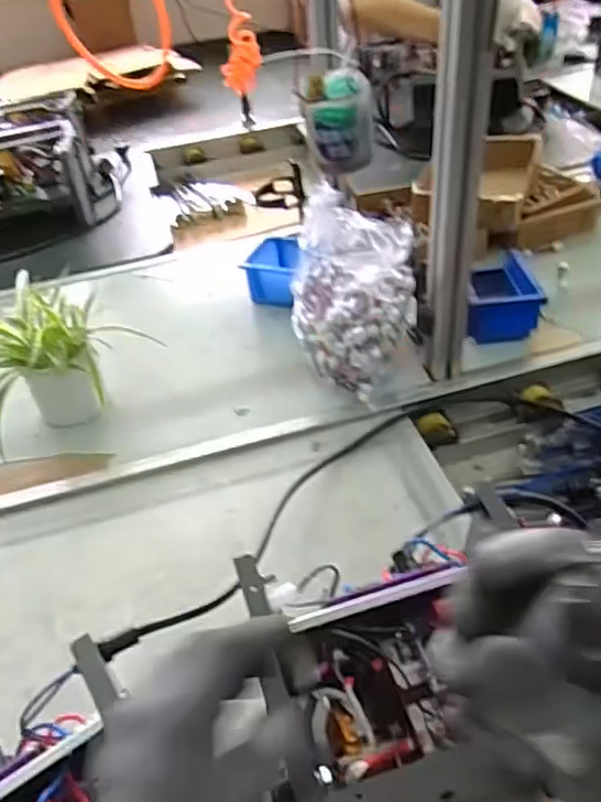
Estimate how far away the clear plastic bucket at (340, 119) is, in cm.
57.7
